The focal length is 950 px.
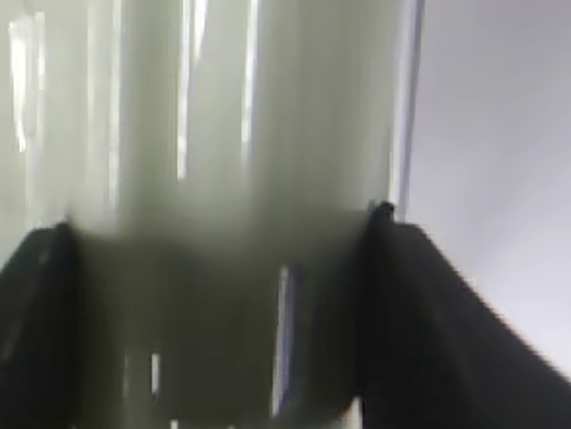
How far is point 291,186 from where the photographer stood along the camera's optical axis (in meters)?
0.110

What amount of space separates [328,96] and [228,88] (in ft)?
0.038

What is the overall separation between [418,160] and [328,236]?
7.56 inches

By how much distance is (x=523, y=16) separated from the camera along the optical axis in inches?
10.97

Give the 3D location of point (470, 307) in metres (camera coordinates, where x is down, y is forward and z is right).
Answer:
(0.009, 0.097, 0.018)

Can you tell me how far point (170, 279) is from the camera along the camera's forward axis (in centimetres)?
11.5

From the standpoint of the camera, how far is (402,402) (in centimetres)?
10.0

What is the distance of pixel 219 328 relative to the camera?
11.6 cm

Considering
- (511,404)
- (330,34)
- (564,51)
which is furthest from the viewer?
(564,51)

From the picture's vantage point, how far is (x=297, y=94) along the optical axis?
0.350ft

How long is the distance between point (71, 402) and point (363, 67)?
50mm

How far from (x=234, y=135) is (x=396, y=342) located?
2.8 centimetres

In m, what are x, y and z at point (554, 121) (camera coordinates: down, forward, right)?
(-0.026, 0.275, 0.076)

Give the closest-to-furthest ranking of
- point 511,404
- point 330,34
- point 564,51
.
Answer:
point 511,404
point 330,34
point 564,51

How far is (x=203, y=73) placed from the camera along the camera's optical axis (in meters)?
0.107

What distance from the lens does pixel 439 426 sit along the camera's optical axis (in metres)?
0.087

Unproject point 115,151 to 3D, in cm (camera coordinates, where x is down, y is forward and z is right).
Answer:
(-0.7, 11.3, -2.0)

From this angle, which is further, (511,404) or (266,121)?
(266,121)

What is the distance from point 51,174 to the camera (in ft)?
0.413

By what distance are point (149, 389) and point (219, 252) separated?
21 millimetres

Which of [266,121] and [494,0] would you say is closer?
[266,121]
